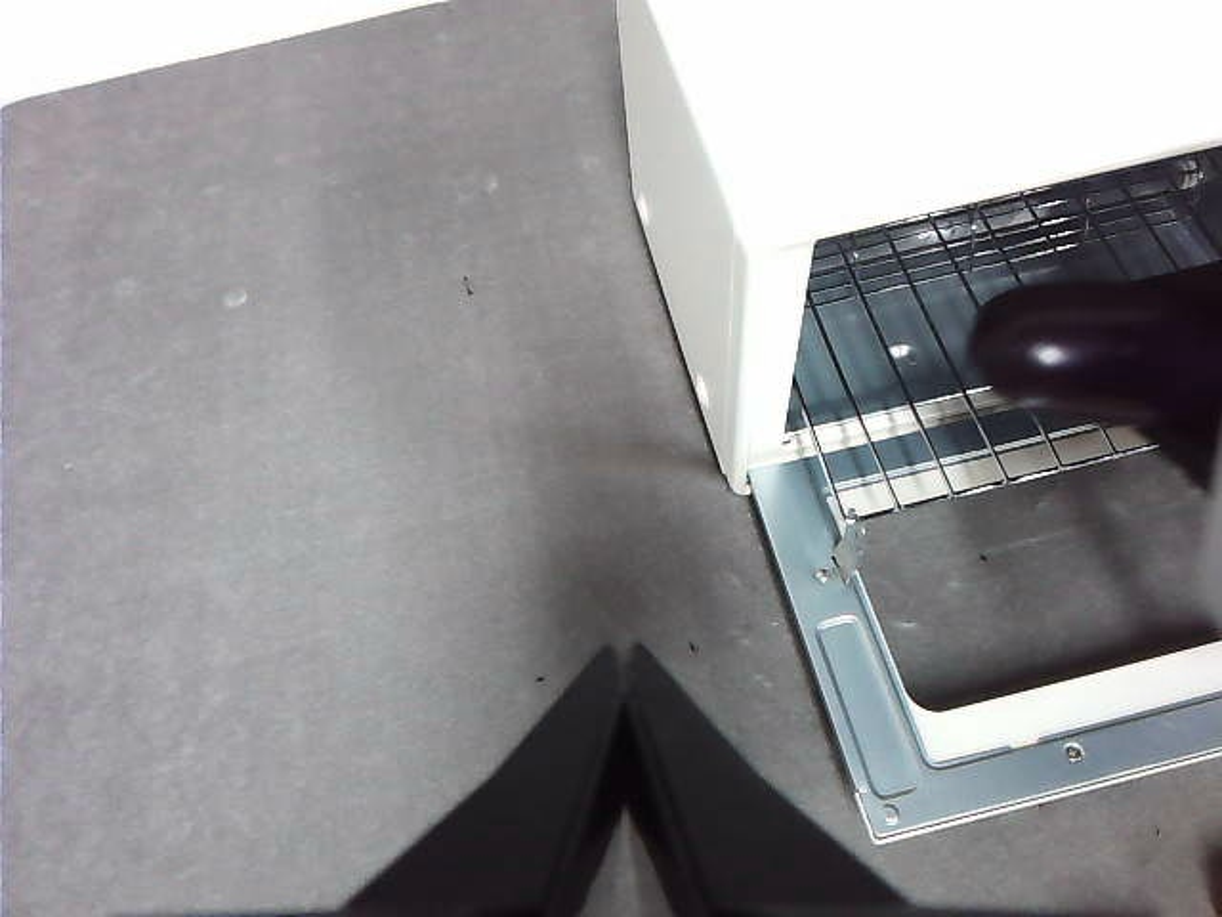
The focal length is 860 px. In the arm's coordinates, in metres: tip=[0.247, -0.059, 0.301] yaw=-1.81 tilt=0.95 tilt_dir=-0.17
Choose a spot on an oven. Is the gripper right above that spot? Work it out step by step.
Oven: at (879, 115)
Where the gripper would land: (699, 916)
Error right in the image ~ 0.076 m
Error up in the image ~ 0.200 m
Image right, in the arm's axes = (cos(yaw), sin(yaw)) = (cos(-1.81), sin(-1.81)) = (-0.237, -0.972)
Image up, in the arm's axes = (-sin(yaw), cos(yaw)) = (0.972, -0.237)
Move = error right * image right + error up * image up = 0.076 * (-0.237, -0.972) + 0.200 * (0.972, -0.237) = (0.176, -0.121) m
Goal = tip + move = (0.247, -0.059) + (0.176, -0.121) = (0.423, -0.180) m
Distance to move = sqrt(0.176**2 + (-0.121)**2) = 0.214 m
Lined up (within 0.02 m)? 0.214 >= 0.02, so no
